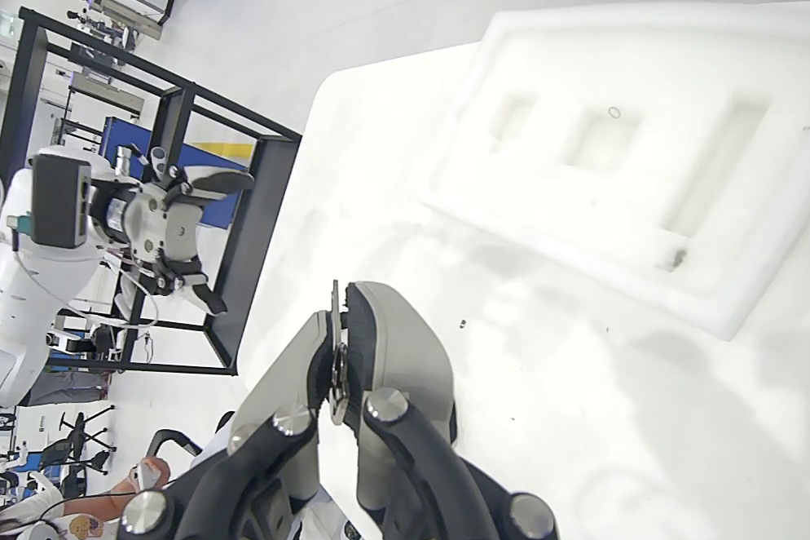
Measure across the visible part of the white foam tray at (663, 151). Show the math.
Real span ≈ 20.0 cm
Edge pixels: (587, 274), (708, 5)
Apparent span = √((708 - 587)² + (274 - 5)²) = 295 px
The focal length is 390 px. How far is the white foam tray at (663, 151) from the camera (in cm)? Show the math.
Depth = focal length · real span / apparent span = 390 · 20.0 / 295 = 26.4 cm
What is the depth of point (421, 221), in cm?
47.1
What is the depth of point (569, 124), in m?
0.318
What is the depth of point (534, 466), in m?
0.329
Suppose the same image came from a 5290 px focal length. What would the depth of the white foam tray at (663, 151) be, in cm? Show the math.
Depth = focal length · real span / apparent span = 5290 · 20.0 / 295 = 358.6 cm
